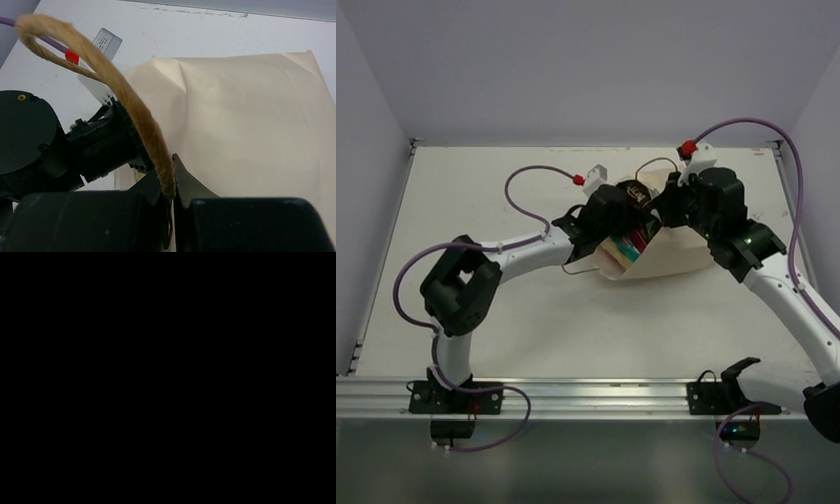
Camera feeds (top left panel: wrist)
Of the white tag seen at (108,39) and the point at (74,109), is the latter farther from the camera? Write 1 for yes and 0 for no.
1
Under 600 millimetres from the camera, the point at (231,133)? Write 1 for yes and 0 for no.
1
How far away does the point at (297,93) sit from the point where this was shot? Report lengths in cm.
It's roughly 39.0 centimetres from the lens.
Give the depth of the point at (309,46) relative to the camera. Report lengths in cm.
I'd say 43.1 centimetres.
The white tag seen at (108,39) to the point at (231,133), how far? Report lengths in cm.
About 26.4 centimetres apart.
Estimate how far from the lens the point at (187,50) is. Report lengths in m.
The camera is 0.493 metres from the point at (187,50).
